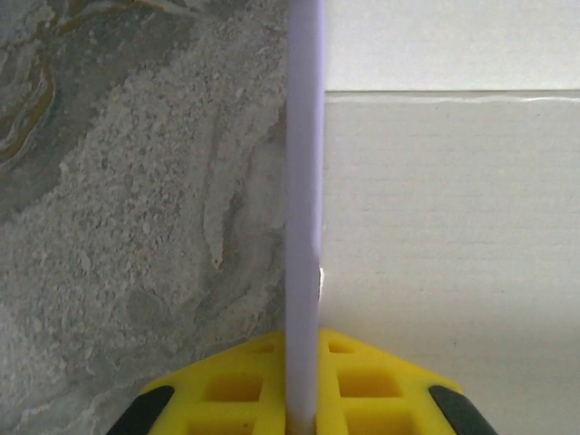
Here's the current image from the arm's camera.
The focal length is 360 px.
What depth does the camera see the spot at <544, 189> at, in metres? About 0.097 m
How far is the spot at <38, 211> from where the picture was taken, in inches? About 4.2 in
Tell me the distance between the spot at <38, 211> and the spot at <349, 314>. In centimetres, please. About 9.7 cm
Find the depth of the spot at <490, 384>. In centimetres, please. About 9.2 cm
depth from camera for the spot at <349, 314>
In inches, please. About 3.8 in
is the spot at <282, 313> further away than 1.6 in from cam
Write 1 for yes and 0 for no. 1
